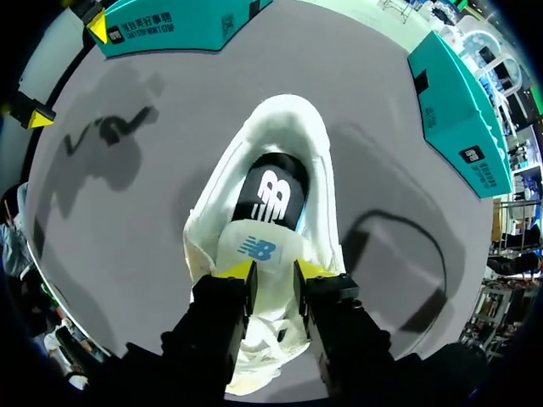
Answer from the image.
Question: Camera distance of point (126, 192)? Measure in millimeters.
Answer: Somewhere near 181mm.

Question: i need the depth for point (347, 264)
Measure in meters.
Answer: The depth is 0.200m.

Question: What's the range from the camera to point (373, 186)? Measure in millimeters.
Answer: Depth: 215mm.

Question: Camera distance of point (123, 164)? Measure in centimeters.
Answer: The camera is 18.4cm from point (123, 164).

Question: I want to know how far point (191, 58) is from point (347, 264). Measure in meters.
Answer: Around 0.389m.

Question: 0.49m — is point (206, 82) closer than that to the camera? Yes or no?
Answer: Yes

